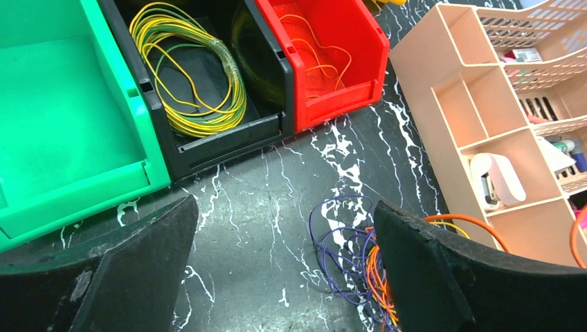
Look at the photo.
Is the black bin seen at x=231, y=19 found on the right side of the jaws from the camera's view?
No.

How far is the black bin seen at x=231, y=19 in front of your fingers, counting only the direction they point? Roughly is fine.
Approximately 21 cm.

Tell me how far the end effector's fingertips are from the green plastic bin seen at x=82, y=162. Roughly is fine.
Approximately 19 cm.

